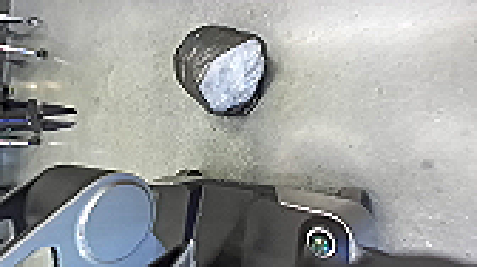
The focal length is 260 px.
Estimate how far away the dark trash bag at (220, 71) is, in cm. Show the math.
Real size ≈ 27.5 cm
Opposite edges: (220, 26), (220, 115)
Size in the image = 115 - 26 = 89 px
Depth = focal length × real size / size in the image = 260 × 27.5 / 89 = 80.3 cm
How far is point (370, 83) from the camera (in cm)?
72.2
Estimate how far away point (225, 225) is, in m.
0.667
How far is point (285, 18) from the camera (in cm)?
86.9
